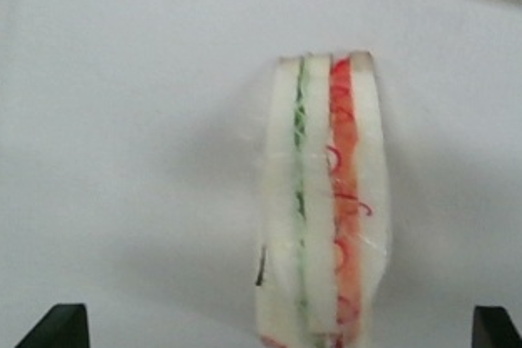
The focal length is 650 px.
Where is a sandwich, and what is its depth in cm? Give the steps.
Location: (325, 206)
Edges: (266, 220), (389, 225)
Apparent size = √((389 − 266)² + (225 − 220)²) = 123 px
Physical size ≈ 5.2 cm
Depth = focal length × physical size / apparent size = 650 × 5.2 / 123 = 27.5 cm
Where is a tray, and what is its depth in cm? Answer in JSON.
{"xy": [97, 116], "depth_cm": 32.1}
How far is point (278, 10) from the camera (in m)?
0.316
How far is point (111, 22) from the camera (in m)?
0.314
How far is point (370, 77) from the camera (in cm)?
30.7
